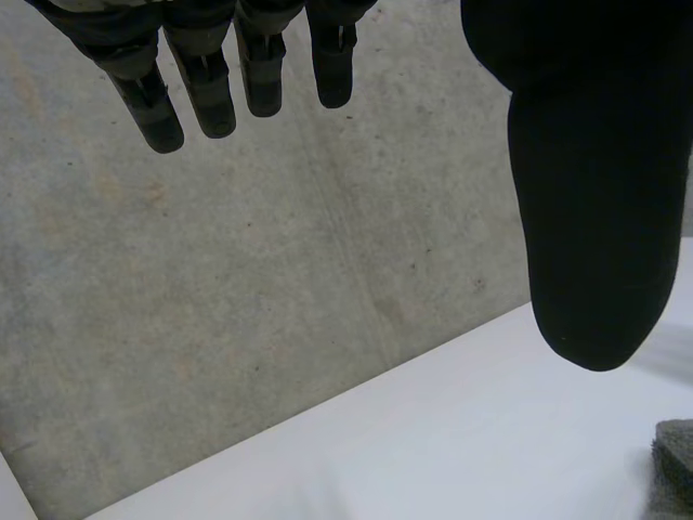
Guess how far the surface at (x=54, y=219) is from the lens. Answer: 58.8 cm.
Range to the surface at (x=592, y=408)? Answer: Close to 45.8 cm.
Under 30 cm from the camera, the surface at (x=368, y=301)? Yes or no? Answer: no
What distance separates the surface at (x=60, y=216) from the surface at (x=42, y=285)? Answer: Approximately 10.0 cm.
